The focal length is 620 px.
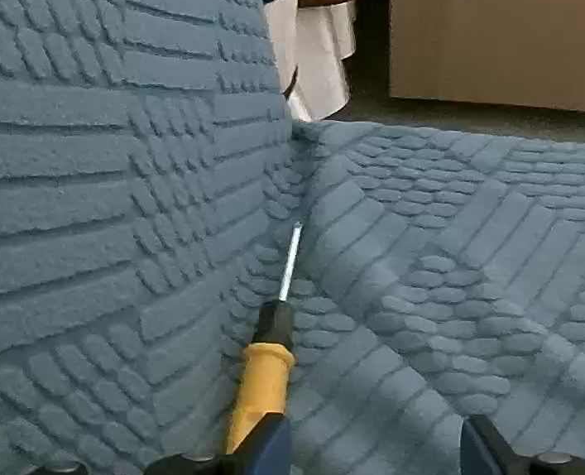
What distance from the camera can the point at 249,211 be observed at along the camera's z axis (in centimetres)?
27.0

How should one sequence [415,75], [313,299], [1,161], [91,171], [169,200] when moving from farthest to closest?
[415,75] > [313,299] > [169,200] > [91,171] > [1,161]

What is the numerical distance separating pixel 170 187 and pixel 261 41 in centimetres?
10.7

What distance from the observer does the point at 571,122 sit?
0.942 metres

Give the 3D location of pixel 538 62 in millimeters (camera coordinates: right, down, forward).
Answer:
(363, -271, 859)

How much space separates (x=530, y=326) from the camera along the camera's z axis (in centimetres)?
23.6

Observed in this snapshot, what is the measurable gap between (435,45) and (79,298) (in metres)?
0.819

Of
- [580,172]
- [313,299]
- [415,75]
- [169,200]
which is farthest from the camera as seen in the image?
[415,75]

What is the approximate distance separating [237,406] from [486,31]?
2.540 feet

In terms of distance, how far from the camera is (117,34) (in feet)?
0.574

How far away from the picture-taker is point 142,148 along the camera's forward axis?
0.191m

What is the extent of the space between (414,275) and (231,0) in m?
0.142

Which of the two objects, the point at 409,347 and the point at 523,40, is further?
the point at 523,40

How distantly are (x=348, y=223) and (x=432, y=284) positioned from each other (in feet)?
0.162

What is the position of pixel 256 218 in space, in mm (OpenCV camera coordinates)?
(-16, -9, 277)

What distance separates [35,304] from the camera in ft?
0.475

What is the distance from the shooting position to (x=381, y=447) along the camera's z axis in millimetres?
214

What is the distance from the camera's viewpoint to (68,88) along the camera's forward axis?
0.157 metres

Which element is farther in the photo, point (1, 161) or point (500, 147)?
point (500, 147)

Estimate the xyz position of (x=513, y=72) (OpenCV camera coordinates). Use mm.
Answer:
(330, -258, 881)

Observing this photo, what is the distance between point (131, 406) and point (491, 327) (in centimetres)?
14.4

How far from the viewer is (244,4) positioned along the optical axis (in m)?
0.258

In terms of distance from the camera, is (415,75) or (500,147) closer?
(500,147)
